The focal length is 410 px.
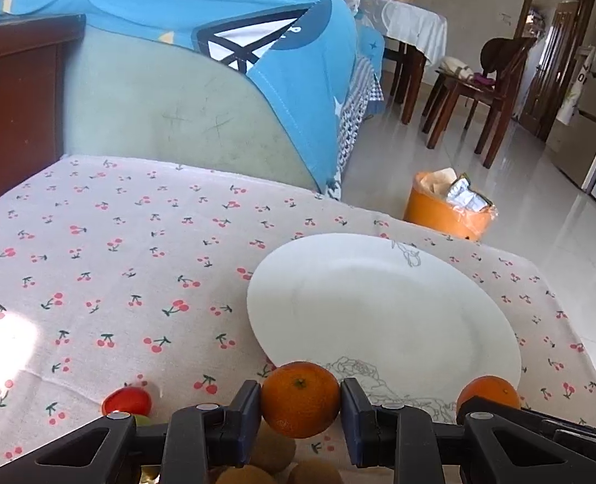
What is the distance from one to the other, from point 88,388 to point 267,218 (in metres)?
0.241

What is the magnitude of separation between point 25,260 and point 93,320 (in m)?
0.093

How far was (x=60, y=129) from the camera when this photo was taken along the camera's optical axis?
429 mm

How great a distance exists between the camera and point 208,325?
25.6 centimetres

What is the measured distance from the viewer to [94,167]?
1.365ft

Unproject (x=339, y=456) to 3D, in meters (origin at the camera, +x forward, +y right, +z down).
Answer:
(0.192, 0.022, 0.111)

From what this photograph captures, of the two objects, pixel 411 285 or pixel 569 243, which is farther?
pixel 569 243

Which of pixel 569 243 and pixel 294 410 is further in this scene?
pixel 569 243

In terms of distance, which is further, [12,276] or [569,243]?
[569,243]

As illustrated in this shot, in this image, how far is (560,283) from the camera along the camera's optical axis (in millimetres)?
1177

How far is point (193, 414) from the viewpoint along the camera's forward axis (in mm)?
94

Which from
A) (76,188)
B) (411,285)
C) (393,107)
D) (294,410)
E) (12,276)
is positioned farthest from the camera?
(393,107)

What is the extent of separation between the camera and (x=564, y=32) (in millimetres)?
3697

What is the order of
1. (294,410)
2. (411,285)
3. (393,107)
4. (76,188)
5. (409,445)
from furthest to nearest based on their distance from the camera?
(393,107) > (76,188) > (411,285) > (294,410) > (409,445)

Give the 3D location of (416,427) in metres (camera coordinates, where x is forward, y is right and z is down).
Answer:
(0.086, 0.028, 0.043)

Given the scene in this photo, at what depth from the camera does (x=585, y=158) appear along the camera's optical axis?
2.529 meters

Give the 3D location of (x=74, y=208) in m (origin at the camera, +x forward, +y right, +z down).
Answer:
(0.339, -0.206, -0.036)

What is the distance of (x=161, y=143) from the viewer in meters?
0.431

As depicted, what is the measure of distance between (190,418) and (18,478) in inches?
1.82

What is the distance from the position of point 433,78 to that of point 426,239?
10.560ft

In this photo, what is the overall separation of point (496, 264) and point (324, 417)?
1.160 feet

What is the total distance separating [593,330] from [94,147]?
131.0cm

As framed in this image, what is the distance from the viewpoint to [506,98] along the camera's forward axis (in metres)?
1.955
